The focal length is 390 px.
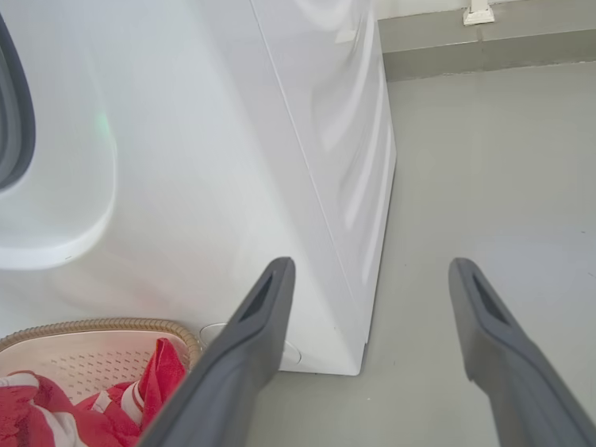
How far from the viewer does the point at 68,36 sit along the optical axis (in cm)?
20.7

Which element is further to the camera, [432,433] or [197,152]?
[432,433]

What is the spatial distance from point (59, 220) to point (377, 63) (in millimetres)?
398

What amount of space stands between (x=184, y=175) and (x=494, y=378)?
0.205 metres

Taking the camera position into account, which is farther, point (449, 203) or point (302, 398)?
point (449, 203)

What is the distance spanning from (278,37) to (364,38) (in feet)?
0.787

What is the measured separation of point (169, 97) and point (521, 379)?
19.1 centimetres

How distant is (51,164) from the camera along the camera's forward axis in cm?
29.5

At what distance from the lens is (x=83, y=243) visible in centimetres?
33.7

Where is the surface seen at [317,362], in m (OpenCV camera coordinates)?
(0.020, 0.135, 0.386)

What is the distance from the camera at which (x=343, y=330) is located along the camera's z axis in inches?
13.45

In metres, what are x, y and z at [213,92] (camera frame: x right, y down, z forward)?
(-0.040, -0.062, 0.189)

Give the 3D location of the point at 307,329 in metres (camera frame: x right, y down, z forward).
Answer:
(0.009, 0.090, 0.338)

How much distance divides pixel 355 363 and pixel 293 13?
0.304 m

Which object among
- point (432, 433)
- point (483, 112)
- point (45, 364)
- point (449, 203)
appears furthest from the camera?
point (483, 112)

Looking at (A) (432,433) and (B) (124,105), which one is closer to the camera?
(B) (124,105)

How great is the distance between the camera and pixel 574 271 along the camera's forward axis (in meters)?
0.409

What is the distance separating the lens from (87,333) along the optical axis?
0.425m

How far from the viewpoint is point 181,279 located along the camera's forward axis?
32.9cm

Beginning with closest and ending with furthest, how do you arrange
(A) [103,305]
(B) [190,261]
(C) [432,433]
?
(B) [190,261]
(C) [432,433]
(A) [103,305]

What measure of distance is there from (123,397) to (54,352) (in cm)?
11.2

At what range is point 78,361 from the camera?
455 mm

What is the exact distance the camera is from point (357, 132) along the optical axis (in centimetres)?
40.0
